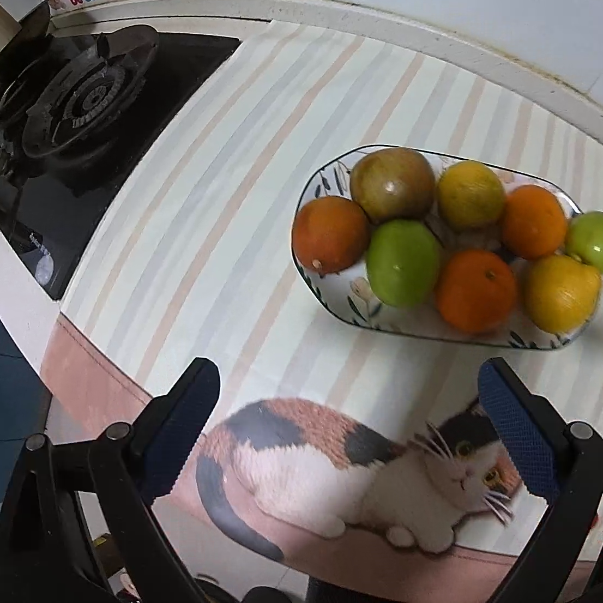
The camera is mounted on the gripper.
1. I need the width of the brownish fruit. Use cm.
Side to side, the width of the brownish fruit is about 6.3 centimetres.
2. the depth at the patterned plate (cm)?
The patterned plate has a depth from the camera of 27.5 centimetres.
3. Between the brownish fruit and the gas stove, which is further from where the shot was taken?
Looking at the gas stove and the brownish fruit, the one further back is the gas stove.
